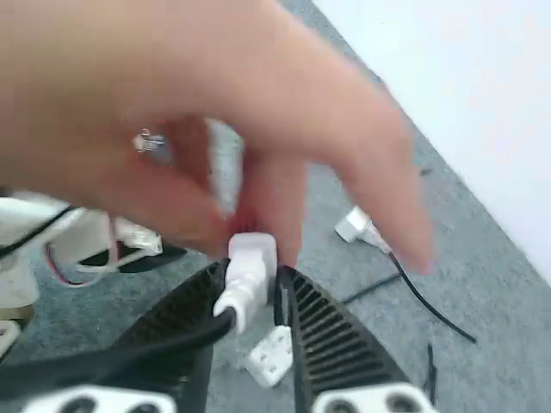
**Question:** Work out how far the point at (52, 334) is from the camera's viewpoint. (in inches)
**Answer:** 11 in

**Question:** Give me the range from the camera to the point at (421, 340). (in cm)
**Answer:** 37 cm

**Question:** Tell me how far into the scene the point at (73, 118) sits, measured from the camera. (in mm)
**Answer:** 81 mm

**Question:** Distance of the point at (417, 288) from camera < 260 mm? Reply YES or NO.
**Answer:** NO

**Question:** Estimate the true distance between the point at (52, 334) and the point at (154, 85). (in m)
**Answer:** 0.27 m

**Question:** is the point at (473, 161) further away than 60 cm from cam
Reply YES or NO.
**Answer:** NO

